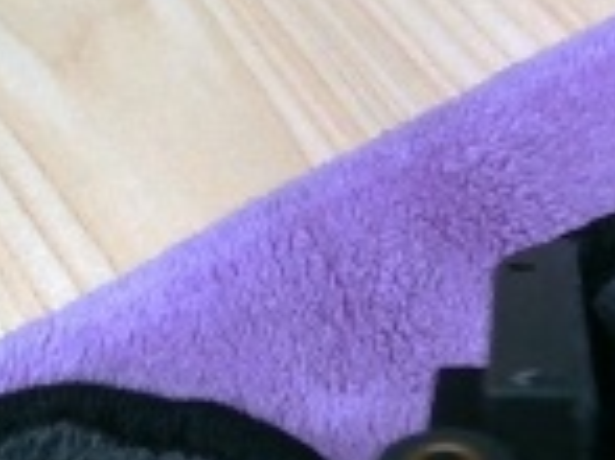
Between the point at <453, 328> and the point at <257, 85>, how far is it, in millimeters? About 83 millimeters
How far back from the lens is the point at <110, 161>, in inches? About 6.6 inches
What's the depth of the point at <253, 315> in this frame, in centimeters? About 12.7 centimeters
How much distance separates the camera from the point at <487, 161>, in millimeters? About 130 millimeters
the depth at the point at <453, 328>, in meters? About 0.102 meters
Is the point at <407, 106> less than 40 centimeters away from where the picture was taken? Yep
